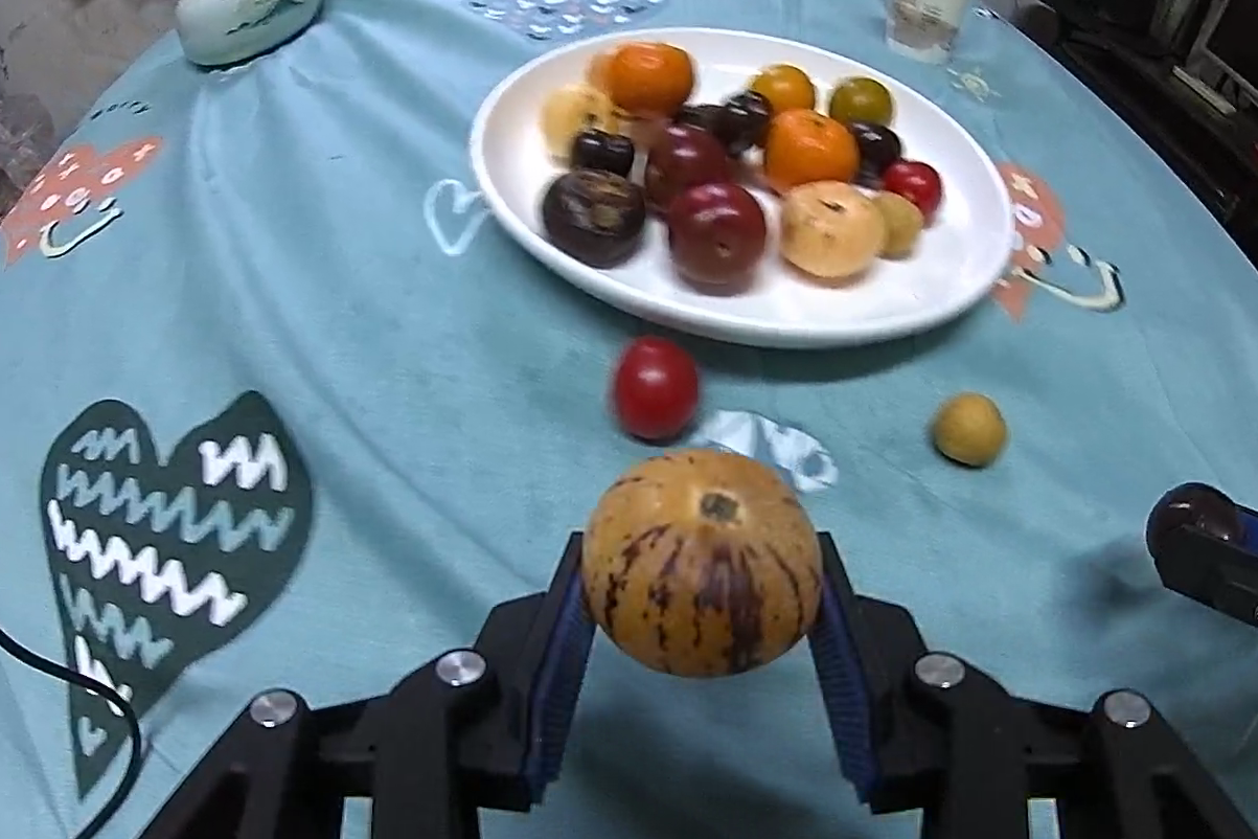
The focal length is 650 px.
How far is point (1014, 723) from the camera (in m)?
0.063
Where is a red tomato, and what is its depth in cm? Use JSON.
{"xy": [657, 387], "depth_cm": 20.3}
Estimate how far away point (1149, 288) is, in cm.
30.1
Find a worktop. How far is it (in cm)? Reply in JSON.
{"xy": [364, 307], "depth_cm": 23.6}
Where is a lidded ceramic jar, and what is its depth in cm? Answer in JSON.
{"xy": [249, 0], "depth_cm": 34.7}
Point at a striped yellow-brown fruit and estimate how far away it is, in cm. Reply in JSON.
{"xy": [701, 563], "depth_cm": 9.2}
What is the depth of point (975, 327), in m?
0.265
